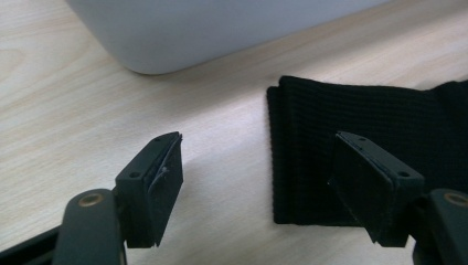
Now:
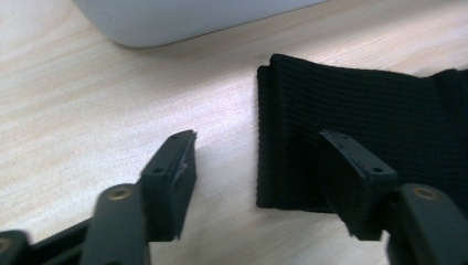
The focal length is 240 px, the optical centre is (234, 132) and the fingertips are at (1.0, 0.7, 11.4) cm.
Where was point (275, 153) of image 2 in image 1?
[288, 170]
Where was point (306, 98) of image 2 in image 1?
[315, 116]
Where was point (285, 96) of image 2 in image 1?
[295, 115]
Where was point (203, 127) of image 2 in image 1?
[218, 148]
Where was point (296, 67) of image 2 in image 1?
[304, 87]
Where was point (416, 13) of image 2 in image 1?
[413, 29]
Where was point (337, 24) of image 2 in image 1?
[338, 43]
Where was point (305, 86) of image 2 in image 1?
[313, 104]
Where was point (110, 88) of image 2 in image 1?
[128, 114]
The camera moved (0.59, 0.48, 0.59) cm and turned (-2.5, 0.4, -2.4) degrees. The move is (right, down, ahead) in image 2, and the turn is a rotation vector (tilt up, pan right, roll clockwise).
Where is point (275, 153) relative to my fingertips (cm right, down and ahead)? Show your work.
In image 1: (288, 170)
Lens distortion: small
Corrected for the turn = (288, 170) rotated by (2.5, -0.4, 2.4) degrees = (285, 161)
Parallax in x = 285 - 275 = 10 px
Pixels from centre = 285 - 234 = 51 px
Depth = (focal length * move right - pixels from centre * move ahead) / parallax = (240 * 0.59 - 51 * 0.59) / 10 = (141.6 - 30.09) / 10 = 111.51 / 10 = 11.2 cm
Right of the camera = (x - centre x) * depth / focal length = (275 - 234) * 11.2 / 240 = 1.9 cm
Down from the camera = (y - centre y) * depth / focal length = (153 - 132) * 11.2 / 240 = 1.0 cm
Offset = (right, down, depth) - fingertips = (1.9, 1.0, 11.2) - (1.0, 0.7, 11.4) = (0.9, 0.3, -0.2) cm
Between the fingers? yes
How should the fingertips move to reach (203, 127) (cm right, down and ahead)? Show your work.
In image 1: (218, 148)
Lens distortion: small
Corrected for the turn = (218, 148) rotated by (2.5, -0.4, 2.4) degrees = (216, 137)
Parallax in x = 216 - 203 = 13 px
Pixels from centre = 216 - 234 = -18 px
Depth = (focal length * move right - pixels from centre * move ahead) / parallax = (240 * 0.59 - (-18) * 0.59) / 13 = (141.6 - (-10.62)) / 13 = 152.22 / 13 = 11.7 cm
Right of the camera = (x - centre x) * depth / focal length = (203 - 234) * 11.7 / 240 = -1.5 cm
Down from the camera = (y - centre y) * depth / focal length = (127 - 132) * 11.7 / 240 = -0.2 cm
Offset = (right, down, depth) - fingertips = (-1.5, -0.2, 11.7) - (1.0, 0.7, 11.4) = (-2.5, -0.9, 0.3) cm
Between the fingers? maybe
